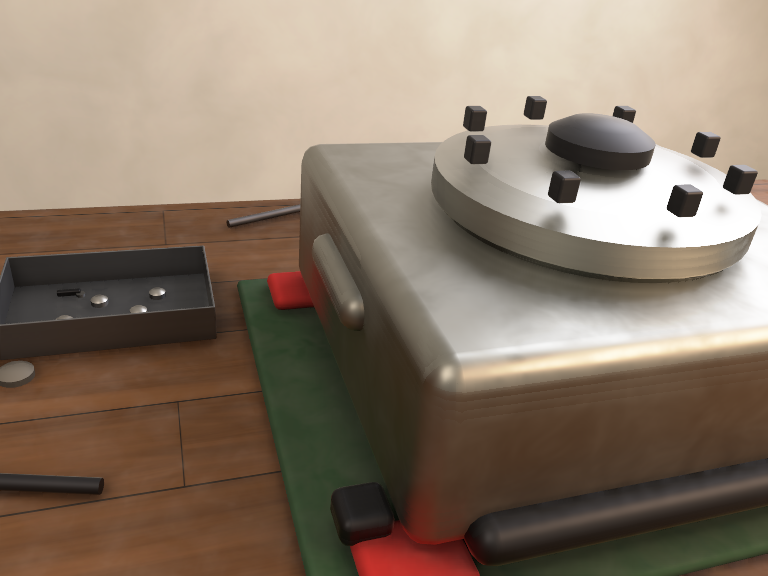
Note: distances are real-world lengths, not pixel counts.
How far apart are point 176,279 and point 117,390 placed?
0.25 m

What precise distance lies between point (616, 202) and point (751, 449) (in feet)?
0.88

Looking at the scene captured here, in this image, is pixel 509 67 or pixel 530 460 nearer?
pixel 530 460

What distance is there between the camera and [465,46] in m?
2.35

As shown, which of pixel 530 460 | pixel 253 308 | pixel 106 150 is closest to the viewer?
pixel 530 460

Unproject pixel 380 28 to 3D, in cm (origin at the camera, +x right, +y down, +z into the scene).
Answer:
(-1.1, -85.1, 223.2)

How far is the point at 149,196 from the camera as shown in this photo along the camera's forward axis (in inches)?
90.16

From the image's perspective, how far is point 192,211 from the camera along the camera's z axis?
120.4cm

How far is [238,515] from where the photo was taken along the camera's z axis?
64.7cm

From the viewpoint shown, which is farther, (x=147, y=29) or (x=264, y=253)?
(x=147, y=29)

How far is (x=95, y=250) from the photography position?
1.06 metres

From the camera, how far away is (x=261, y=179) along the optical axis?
2377 millimetres

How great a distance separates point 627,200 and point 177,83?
1818mm

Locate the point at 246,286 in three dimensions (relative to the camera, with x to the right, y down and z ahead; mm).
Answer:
(-197, -2, 975)

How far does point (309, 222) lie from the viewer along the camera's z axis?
851 millimetres

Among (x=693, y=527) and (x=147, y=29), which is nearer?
(x=693, y=527)

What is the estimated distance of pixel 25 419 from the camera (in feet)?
2.40

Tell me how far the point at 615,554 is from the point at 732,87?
2.69 meters

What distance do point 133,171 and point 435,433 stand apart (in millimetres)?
1984

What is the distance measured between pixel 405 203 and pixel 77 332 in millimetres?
428

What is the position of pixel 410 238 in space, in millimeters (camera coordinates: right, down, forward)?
(26, -48, 657)

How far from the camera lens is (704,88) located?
8.983 feet

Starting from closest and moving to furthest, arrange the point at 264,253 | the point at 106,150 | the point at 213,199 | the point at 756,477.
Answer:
the point at 756,477
the point at 264,253
the point at 106,150
the point at 213,199
